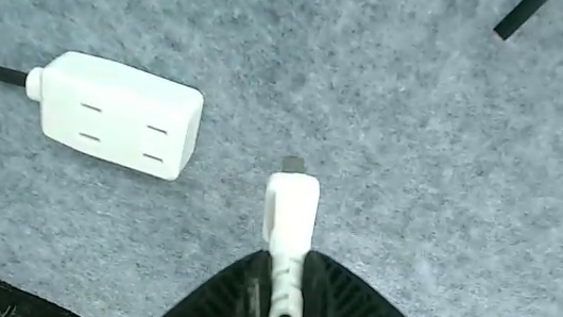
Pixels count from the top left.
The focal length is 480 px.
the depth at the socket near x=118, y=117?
About 16.5 centimeters.
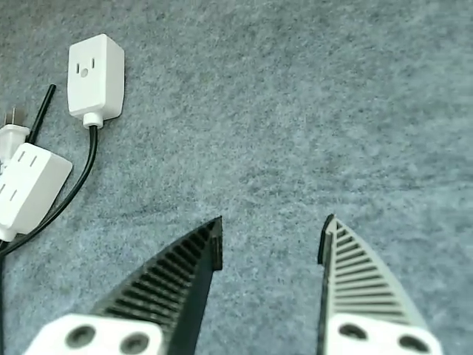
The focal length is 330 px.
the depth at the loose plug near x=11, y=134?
About 21.5 centimeters.
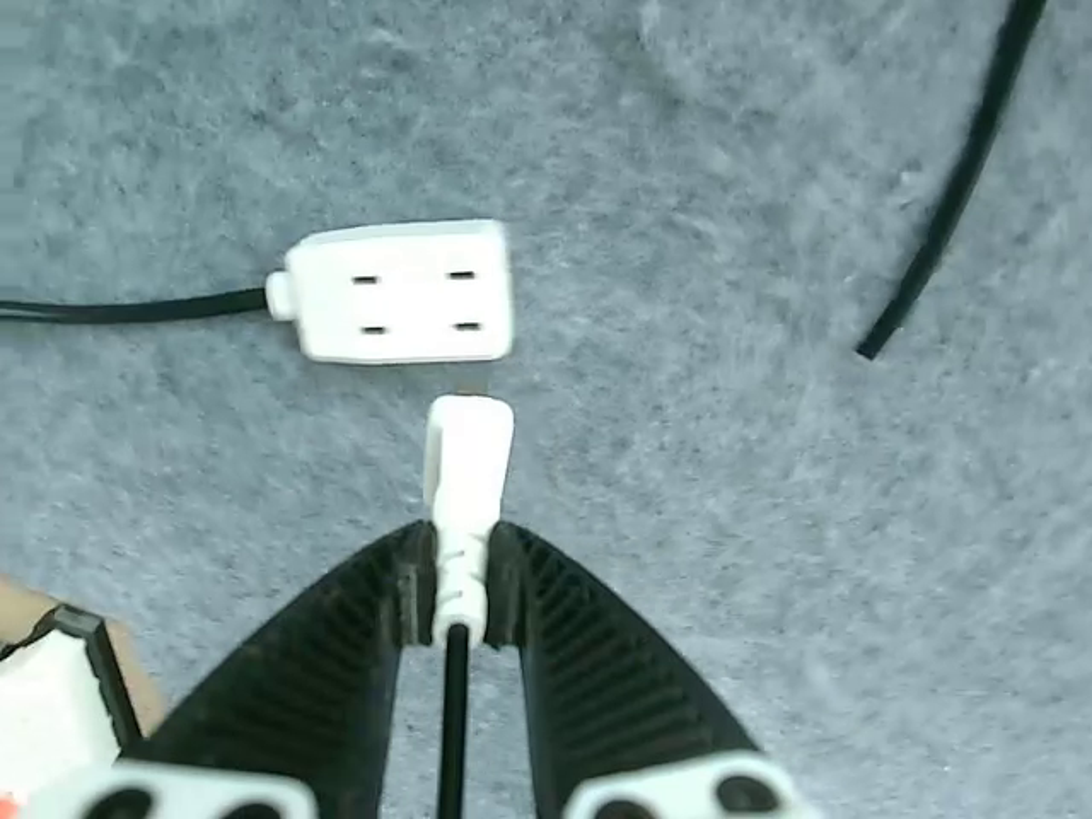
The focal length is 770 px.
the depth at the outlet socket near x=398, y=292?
About 19.1 centimeters.
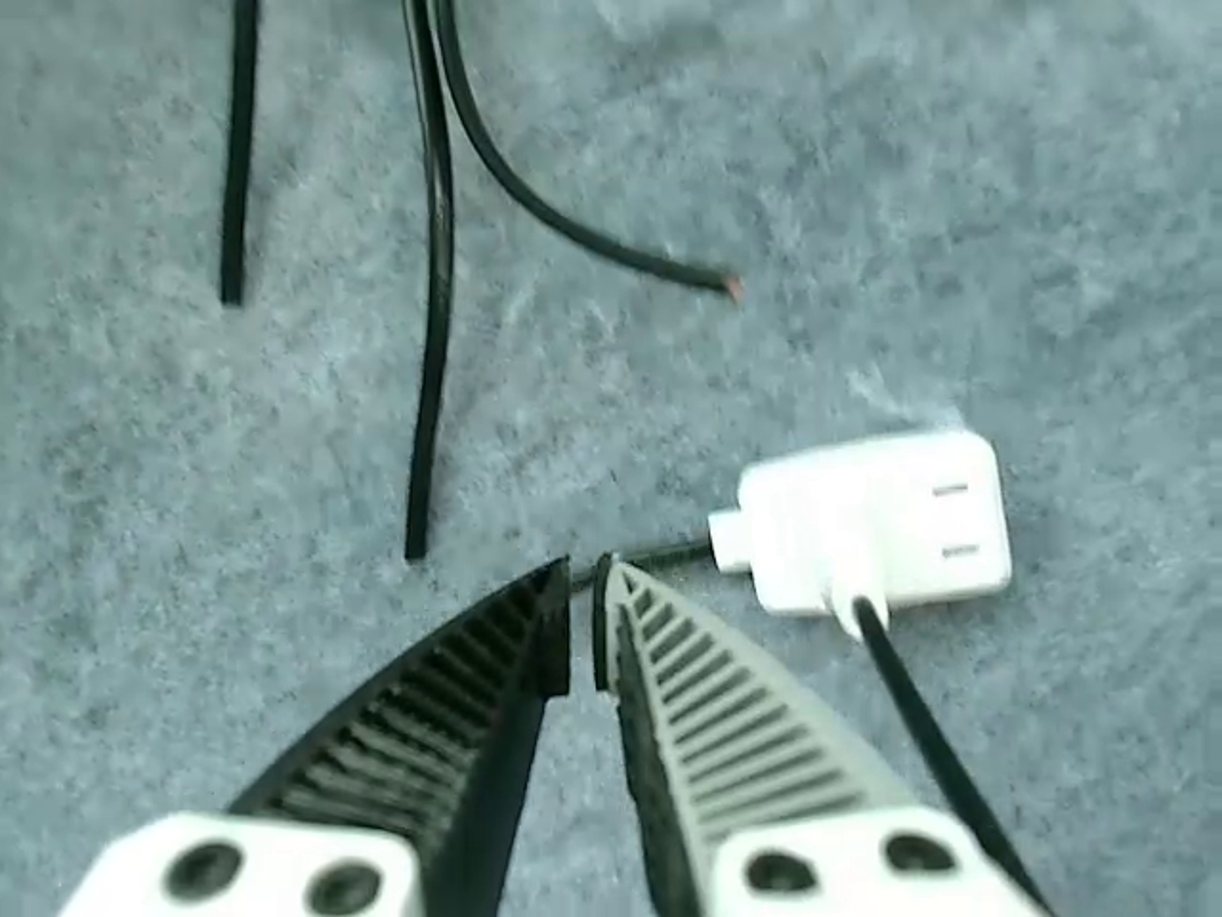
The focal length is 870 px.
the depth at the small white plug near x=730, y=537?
About 17.6 centimeters.
